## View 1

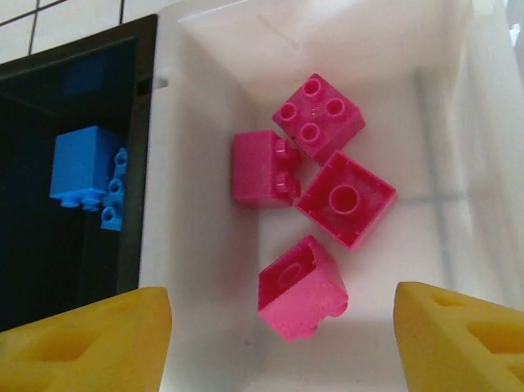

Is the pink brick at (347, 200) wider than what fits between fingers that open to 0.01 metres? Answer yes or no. yes
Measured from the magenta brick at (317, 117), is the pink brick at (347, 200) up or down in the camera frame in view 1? down
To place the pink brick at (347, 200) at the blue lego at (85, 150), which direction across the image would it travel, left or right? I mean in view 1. left
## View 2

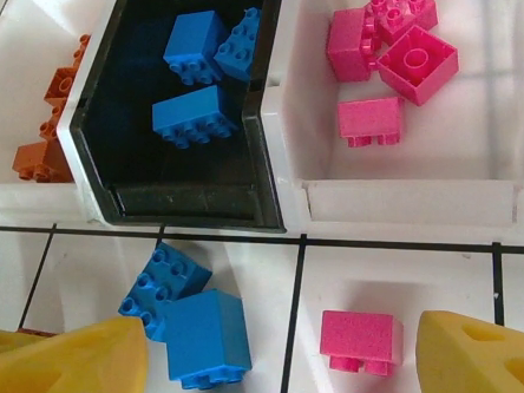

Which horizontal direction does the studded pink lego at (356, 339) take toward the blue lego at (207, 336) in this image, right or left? left
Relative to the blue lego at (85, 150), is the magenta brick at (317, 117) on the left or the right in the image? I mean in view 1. right
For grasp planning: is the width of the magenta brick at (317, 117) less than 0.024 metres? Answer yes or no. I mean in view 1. no
